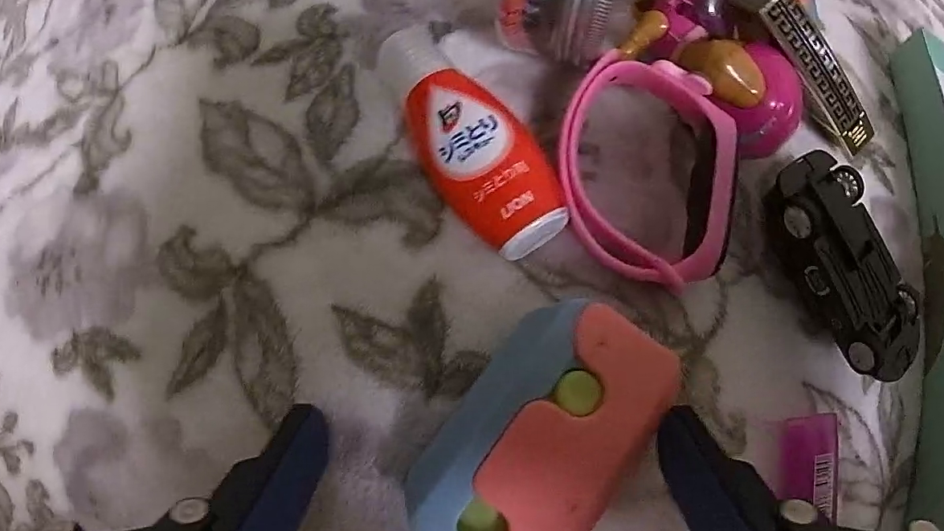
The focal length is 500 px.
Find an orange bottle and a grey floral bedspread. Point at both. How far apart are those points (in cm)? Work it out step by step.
Orange bottle: at (480, 154), depth ≈ 12.0 cm
Grey floral bedspread: at (145, 212), depth ≈ 12.9 cm
Gap in the image plane ≈ 10.8 cm
Depth gap = 12.9 − 12.0 = 0.9 cm
Straight-line distance = √(gap in the image plane² + depth gap²) = √(10.8² + 0.9²) = 10.8 cm
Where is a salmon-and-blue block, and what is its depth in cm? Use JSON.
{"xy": [520, 473], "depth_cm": 10.1}
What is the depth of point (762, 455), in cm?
12.4
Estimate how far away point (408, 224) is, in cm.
13.4
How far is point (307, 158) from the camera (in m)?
0.14
